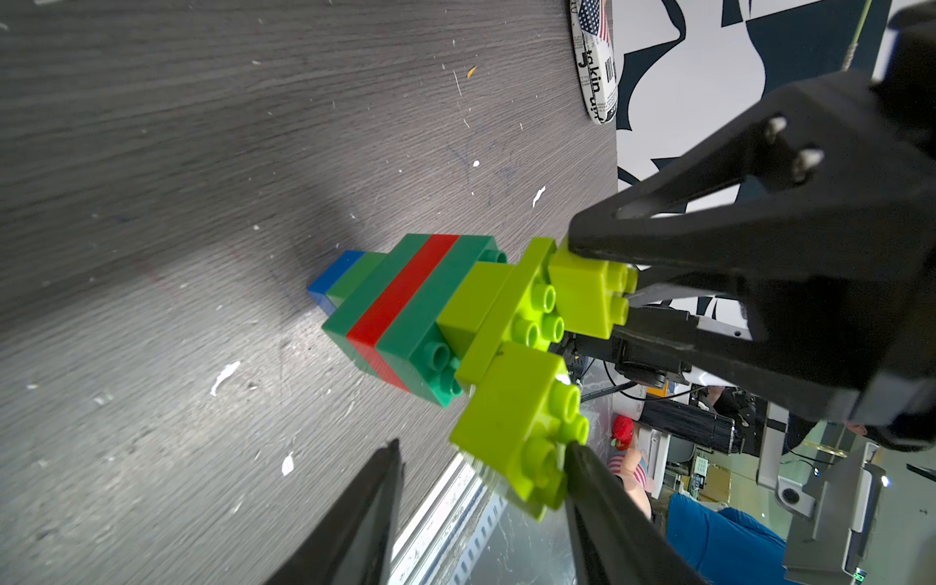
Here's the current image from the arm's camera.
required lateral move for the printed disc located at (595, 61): right
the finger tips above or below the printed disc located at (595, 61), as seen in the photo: below
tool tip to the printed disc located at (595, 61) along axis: 15.1 in
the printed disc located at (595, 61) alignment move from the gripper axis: right 5.4 in and up 5.1 in
